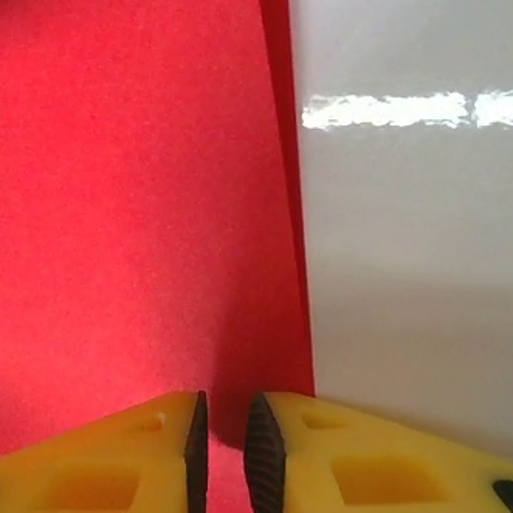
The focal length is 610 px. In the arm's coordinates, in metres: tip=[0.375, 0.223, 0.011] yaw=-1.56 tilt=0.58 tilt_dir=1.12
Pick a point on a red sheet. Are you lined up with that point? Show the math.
Red sheet: at (79, 160)
Where the gripper would land: (237, 418)
Error right in the picture: about -0.027 m
Error up in the picture: about 0.038 m
Picture right, in the arm's axes = (cos(yaw), sin(yaw)) = (cos(-1.56), sin(-1.56)) = (0.011, -1.000)
Picture up, in the arm's axes = (-sin(yaw), cos(yaw)) = (1.000, 0.011)
Move = error right * picture right + error up * picture up = -0.027 * (0.011, -1.000) + 0.038 * (1.000, 0.011) = (0.038, 0.027) m
New position = tip + move = (0.375, 0.223) + (0.038, 0.027) = (0.413, 0.250) m
Length of the move = sqrt(0.038^2 + 0.027^2) = 0.047 m
Lined up (within 0.02 m)? 0.047 >= 0.02, so no
